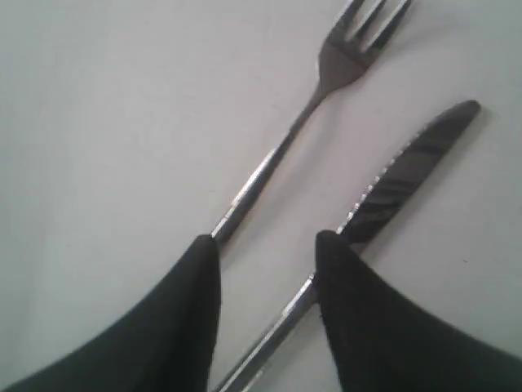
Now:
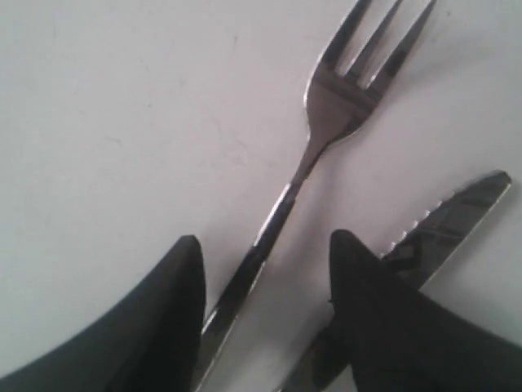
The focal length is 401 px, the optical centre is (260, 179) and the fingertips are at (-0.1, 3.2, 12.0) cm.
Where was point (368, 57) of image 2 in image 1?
[367, 29]
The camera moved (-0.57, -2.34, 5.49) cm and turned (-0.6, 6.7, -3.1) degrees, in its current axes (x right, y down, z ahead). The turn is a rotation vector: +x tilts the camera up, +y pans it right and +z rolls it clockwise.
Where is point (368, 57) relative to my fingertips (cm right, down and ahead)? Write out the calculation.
In image 1: (367, 29)
Lens distortion: small
Without the rotation = (367, 29) rotated by (0.6, -6.7, 3.1) degrees = (326, 33)
Disparity in x = 326 - 368 = -42 px
Pixels from centre = 326 - 260 = 66 px
Depth = (focal length * move right - pixels from centre * move ahead) / disparity = (401 * (-0.57) - 66 * 5.49) / (-42) = (-228.57 - 362.34) / (-42) = -590.91 / (-42) = 14.1 cm
Right of the camera = (x - centre x) * depth / focal length = (368 - 260) * 14.1 / 401 = 3.8 cm
Down from the camera = (y - centre y) * depth / focal length = (57 - 179) * 14.1 / 401 = -4.3 cm
Offset = (right, down, depth) - fingertips = (3.8, -4.3, 14.1) - (-0.1, 3.2, 12.0) = (3.9, -7.5, 2.1) cm
Between the fingers? no
